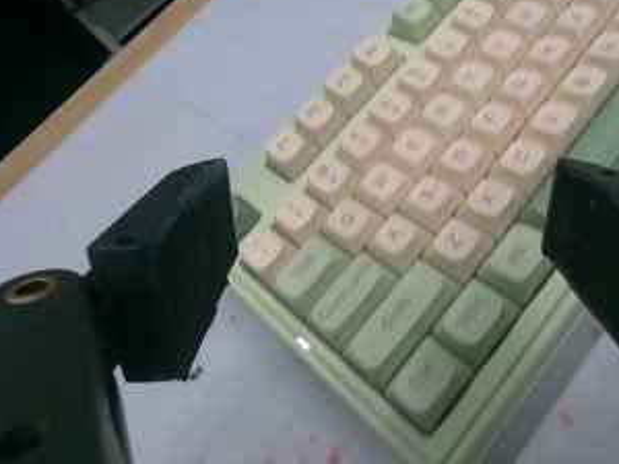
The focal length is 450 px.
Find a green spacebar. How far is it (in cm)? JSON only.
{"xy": [613, 139], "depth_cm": 14.7}
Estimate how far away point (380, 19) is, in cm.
27.0
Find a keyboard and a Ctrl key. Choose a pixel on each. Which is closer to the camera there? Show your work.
Keyboard: at (527, 67), depth ≈ 17.5 cm
Ctrl key: at (432, 378), depth ≈ 12.8 cm
Depths: 12.8 < 17.5
Answer: Ctrl key
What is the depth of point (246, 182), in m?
0.20
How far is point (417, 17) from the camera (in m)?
0.20
